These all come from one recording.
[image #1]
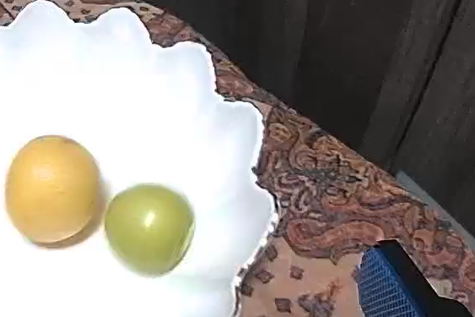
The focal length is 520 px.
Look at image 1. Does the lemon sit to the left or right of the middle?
Left
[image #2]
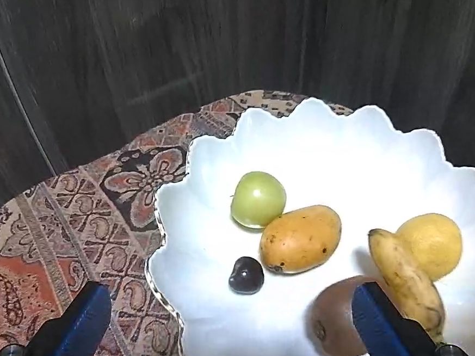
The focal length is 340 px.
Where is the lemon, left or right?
Right
